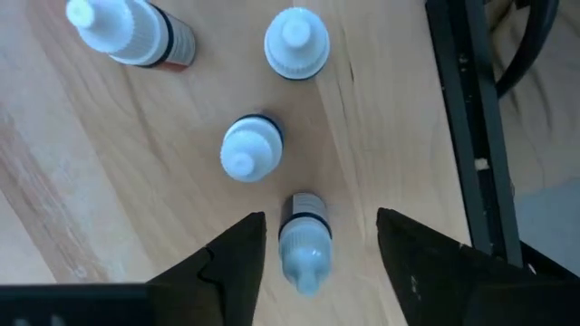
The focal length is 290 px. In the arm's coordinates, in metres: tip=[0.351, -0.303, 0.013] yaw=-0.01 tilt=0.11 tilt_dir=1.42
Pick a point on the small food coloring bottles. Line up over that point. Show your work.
Small food coloring bottles: pixel (252, 148)
Spot straight below the gripper: (319, 217)
Offset right in the image ≈ -0.020 m
Offset up in the image ≈ 0.031 m
Image right, in the arm's axes = (cos(yaw), sin(yaw)) = (cos(-0.01), sin(-0.01)) = (1.000, -0.010)
Image up, in the arm's axes = (-sin(yaw), cos(yaw)) = (0.010, 1.000)
Move = offset right × image right + offset up × image up = -0.020 × (1.000, -0.010) + 0.031 × (0.010, 1.000) = (-0.020, 0.031) m
Target = tip + move = (0.351, -0.303) + (-0.020, 0.031) = (0.331, -0.272) m
Length of the move = √((-0.020)² + 0.031²) = 0.037 m
Lined up already (within 0.02 m)? 0.037 ≥ 0.02, so no
